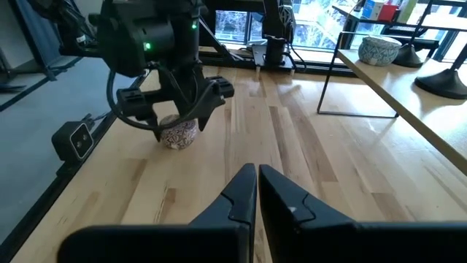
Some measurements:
> The tin at (181,133) sits on which side of the fingers, left or right?
A: left B: right
A
> Distance of the tin at (181,133) from the lens?
A: 40cm B: 20cm
A
